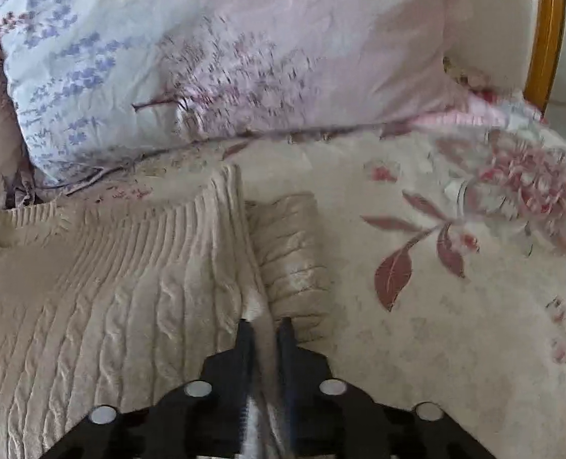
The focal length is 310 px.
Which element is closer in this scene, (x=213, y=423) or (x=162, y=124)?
(x=213, y=423)

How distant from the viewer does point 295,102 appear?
20.8 cm

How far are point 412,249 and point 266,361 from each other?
0.10 metres

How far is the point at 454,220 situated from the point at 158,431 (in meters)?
0.18

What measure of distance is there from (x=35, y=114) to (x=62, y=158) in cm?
4.9

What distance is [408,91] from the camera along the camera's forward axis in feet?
0.70

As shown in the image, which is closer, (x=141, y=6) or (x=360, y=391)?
(x=360, y=391)

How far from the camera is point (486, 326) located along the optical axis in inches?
4.87

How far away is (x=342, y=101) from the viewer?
210 mm

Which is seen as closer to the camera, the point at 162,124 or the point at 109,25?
the point at 109,25

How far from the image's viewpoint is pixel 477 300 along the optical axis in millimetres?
134

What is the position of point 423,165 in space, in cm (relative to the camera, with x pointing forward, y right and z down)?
(20.7, 10.2, -4.8)

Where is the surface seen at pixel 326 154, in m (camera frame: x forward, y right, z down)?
(0.222, 0.032, -0.055)

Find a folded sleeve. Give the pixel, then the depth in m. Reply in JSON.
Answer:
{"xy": [291, 245], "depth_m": 0.144}

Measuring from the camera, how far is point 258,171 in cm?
21.8

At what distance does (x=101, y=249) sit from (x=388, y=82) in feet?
0.74

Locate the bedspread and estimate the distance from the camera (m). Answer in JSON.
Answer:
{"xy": [492, 275], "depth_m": 0.143}

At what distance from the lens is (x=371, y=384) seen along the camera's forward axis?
114 mm

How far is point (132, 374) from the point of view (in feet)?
0.34

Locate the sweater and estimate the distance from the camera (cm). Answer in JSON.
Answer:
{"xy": [63, 295], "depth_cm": 14.0}
